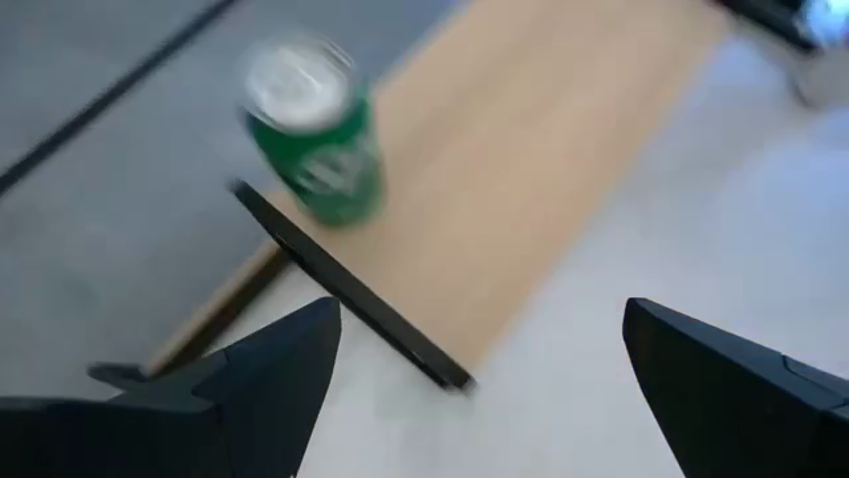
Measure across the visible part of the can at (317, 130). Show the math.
Actual size ≈ 5.7 cm
Edges: (257, 143), (370, 120)
Apparent size = √((370 − 257)² + (143 − 120)²) = 115 px
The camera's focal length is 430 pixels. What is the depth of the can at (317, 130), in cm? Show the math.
Distance from the camera = focal length × actual size / apparent size = 430 × 5.7 / 115 = 21.3 cm
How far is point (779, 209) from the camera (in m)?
0.486
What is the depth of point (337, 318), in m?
0.105
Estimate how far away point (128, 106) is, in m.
1.351
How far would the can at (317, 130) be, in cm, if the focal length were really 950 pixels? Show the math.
Distance from the camera = focal length × actual size / apparent size = 950 × 5.7 / 115 = 47.1 cm
